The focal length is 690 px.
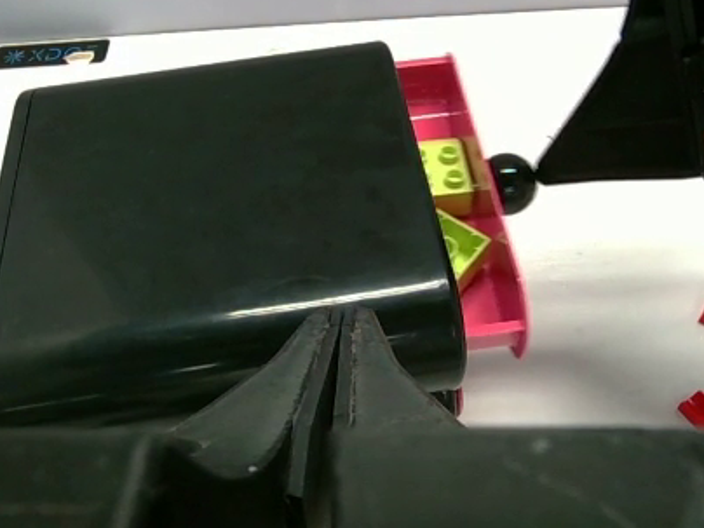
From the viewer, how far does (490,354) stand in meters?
0.450

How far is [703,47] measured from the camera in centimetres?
24.9

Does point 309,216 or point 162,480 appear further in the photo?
point 309,216

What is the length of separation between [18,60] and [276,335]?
52.8 cm

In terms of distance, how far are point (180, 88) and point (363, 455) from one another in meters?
0.331

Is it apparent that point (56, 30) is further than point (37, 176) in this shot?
Yes

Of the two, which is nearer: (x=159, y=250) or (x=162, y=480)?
(x=162, y=480)

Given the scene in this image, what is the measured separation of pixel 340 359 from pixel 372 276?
0.524ft

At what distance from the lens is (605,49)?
2.014ft

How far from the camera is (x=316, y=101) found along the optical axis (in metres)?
0.327

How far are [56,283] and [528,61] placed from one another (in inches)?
18.69

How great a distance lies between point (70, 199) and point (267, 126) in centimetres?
9.3

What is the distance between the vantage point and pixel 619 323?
0.457 m

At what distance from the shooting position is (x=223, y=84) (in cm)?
33.9

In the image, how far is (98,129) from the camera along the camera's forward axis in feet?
1.065

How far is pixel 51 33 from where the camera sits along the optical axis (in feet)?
2.151

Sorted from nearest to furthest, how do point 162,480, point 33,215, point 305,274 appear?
point 162,480, point 305,274, point 33,215

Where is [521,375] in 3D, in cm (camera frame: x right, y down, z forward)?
(10.9, 7.1, 43.9)

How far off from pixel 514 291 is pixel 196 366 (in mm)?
140

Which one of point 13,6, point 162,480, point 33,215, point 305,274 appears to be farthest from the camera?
point 13,6

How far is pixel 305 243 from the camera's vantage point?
0.280 meters

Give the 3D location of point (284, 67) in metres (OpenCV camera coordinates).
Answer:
(-0.034, -0.099, 0.343)

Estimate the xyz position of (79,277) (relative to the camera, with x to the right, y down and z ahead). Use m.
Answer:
(-0.109, 0.005, 0.276)
